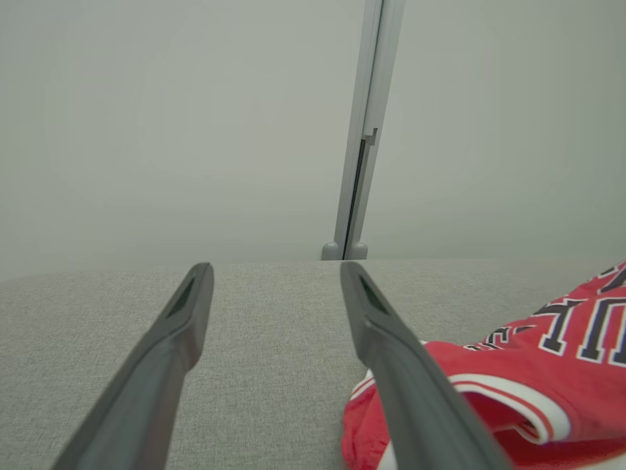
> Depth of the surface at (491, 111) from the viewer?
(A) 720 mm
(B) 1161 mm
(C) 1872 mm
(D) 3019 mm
A
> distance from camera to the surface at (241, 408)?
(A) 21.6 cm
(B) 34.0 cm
A
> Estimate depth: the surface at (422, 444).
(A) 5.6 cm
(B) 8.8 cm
A
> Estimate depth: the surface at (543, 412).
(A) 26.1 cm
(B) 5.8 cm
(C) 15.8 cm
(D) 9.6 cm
C
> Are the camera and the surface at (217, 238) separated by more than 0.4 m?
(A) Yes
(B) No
A
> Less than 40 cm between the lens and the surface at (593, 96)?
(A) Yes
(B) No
B
